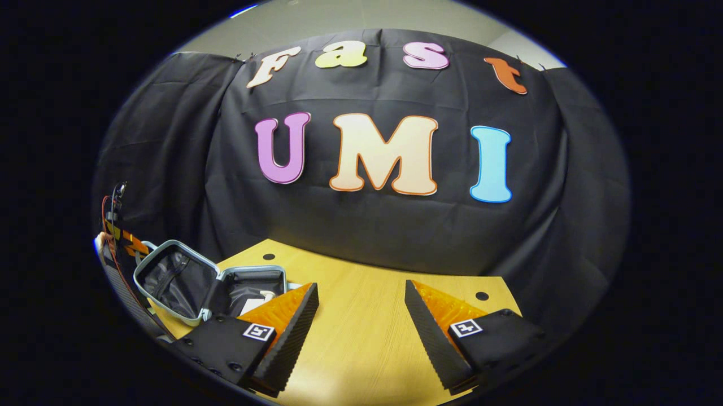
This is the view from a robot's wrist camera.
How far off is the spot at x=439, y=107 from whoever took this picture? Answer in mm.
524 mm.
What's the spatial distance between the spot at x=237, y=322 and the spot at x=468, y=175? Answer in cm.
67.3 cm.
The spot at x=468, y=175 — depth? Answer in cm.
52.9 cm.
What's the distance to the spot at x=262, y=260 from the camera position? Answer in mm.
665 mm.
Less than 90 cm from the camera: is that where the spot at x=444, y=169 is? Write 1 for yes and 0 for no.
1
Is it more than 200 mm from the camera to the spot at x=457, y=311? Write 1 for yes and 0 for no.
0
